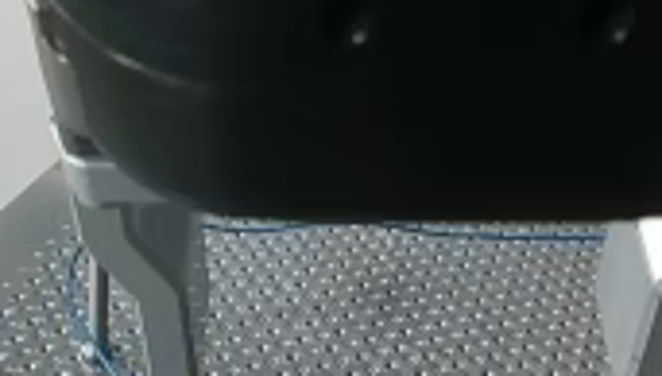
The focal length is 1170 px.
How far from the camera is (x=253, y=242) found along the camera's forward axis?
33.32 inches

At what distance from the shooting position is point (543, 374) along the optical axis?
0.754 metres

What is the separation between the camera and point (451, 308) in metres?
0.805

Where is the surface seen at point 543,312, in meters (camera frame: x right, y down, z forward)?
(0.149, 0.086, 0.816)

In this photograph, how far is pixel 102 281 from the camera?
0.690 metres

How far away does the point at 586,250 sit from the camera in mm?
898

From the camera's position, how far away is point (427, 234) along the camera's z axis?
2.907 ft

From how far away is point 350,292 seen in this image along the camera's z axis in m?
0.807

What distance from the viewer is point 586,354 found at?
0.780 meters

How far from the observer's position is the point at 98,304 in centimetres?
69.0

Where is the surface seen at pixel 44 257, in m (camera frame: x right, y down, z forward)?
(-0.193, 0.047, 0.792)
